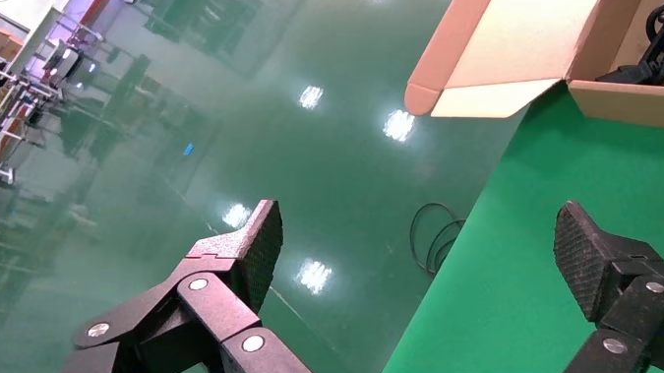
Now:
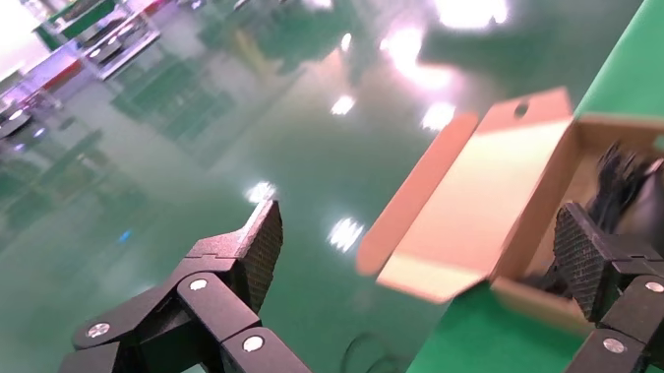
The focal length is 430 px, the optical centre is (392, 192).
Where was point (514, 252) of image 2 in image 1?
[594, 49]
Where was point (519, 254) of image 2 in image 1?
[600, 52]
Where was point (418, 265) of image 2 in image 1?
[476, 93]
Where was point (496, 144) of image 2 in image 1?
out of view
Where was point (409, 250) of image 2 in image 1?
[463, 82]
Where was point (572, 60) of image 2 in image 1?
out of view
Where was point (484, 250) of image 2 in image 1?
[554, 54]
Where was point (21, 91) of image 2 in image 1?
[63, 29]
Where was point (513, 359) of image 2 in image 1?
[600, 171]
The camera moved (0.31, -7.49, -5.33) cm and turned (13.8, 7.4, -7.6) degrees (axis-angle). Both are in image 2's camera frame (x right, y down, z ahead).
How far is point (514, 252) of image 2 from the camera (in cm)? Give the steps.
Same point in image 1: (594, 49)
Lens distortion: small
Corrected for the turn = (594, 49) rotated by (-13.8, -7.4, 7.6) degrees = (532, 183)
Parallax in y = 183 − 252 = -69 px
Pixels from centre = 183 − 192 = -9 px
Depth = (focal length × move down − pixels from centre × move ahead) ÷ parallax = (430 × (-7.49) − (-9) × (-5.33)) ÷ (-69) = (-3220.7 − 47.97) ÷ (-69) = -3268.67 ÷ (-69) = 47.4 cm
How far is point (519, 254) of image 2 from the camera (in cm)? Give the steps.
Same point in image 1: (600, 52)
Lens distortion: small
Corrected for the turn = (600, 52) rotated by (-13.8, -7.4, 7.6) degrees = (537, 186)
Parallax in y = 186 − 254 = -68 px
Pixels from centre = 186 − 192 = -6 px
Depth = (focal length × move down − pixels from centre × move ahead) ÷ parallax = (430 × (-7.49) − (-6) × (-5.33)) ÷ (-68) = (-3220.7 − 31.98) ÷ (-68) = -3252.68 ÷ (-68) = 47.8 cm
